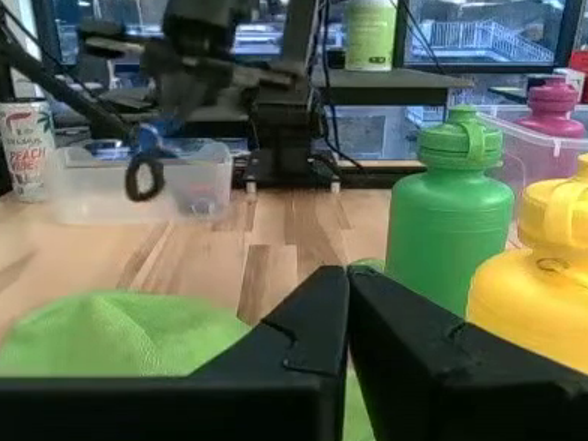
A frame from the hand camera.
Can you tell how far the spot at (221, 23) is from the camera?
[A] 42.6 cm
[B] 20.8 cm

[A] 42.6 cm

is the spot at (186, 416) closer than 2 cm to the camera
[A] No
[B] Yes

[A] No

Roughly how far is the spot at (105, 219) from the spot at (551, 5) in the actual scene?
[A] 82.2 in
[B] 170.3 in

[A] 82.2 in

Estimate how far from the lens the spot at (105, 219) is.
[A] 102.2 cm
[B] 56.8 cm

[B] 56.8 cm

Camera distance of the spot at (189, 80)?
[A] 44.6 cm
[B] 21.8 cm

[A] 44.6 cm

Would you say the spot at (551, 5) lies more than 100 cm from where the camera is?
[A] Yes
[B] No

[A] Yes

